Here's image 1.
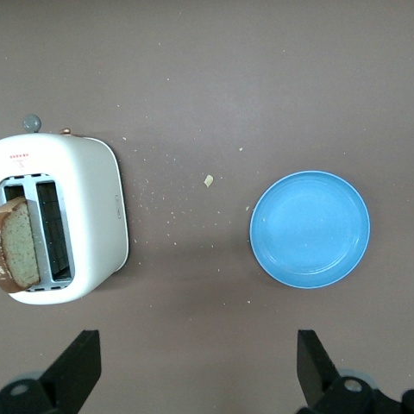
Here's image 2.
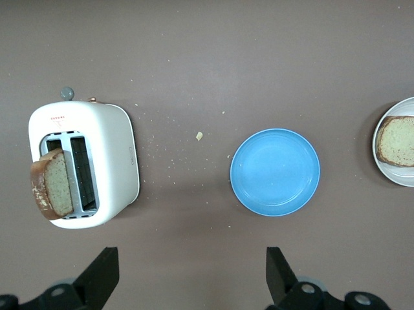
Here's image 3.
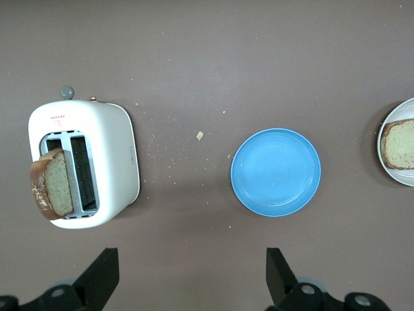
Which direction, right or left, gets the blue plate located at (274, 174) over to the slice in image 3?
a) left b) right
a
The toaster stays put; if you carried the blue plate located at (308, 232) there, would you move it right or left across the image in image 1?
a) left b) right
a
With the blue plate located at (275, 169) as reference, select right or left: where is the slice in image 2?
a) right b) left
b
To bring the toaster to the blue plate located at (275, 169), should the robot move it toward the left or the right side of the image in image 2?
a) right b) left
a
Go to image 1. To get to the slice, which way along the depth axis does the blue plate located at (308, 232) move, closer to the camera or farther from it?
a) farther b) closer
b
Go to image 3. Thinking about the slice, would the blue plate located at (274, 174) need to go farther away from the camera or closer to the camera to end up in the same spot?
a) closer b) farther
a
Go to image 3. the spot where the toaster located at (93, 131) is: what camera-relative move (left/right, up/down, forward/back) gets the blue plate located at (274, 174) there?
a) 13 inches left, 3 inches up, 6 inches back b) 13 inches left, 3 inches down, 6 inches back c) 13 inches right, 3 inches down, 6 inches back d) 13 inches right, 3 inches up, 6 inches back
a
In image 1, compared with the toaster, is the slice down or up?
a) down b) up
a
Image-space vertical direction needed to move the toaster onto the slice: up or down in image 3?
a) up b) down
b
